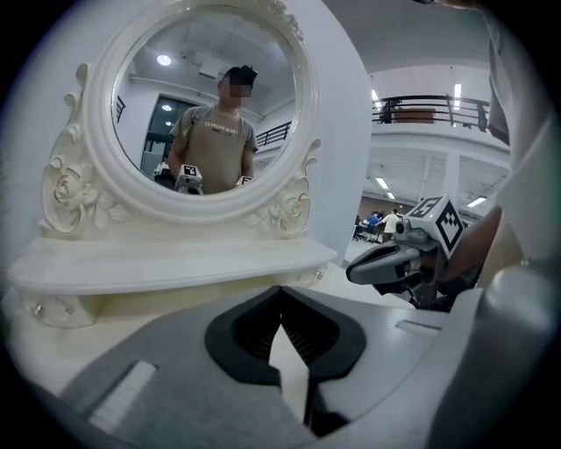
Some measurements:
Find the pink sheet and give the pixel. I can't spot any pink sheet.
What's the depth to the low shelf at (174, 260) in mm? It's about 180 mm away.
